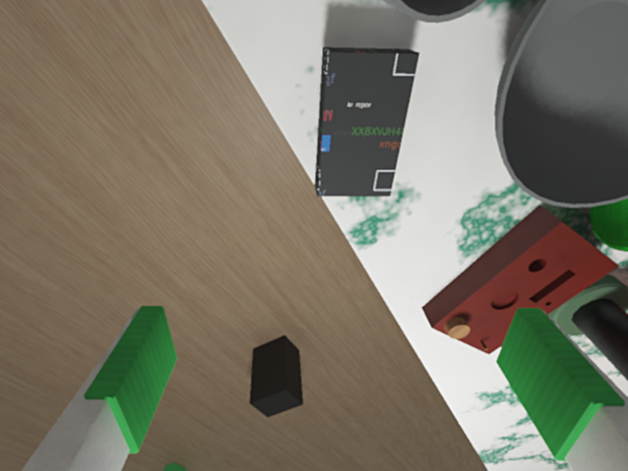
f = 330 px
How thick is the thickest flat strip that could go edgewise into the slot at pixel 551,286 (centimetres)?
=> ~1.3 cm
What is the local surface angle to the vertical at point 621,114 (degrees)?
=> ~53 degrees
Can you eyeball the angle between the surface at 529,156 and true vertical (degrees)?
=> ~41 degrees
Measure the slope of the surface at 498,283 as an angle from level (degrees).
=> ~0 degrees
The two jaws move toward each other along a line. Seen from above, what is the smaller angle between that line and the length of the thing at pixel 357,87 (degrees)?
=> ~88 degrees
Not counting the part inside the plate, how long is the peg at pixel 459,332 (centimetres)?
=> ~1.2 cm
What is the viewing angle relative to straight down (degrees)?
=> ~35 degrees
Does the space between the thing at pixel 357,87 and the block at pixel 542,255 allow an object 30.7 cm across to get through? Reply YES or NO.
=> NO
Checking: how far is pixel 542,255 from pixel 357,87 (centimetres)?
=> ~25.2 cm
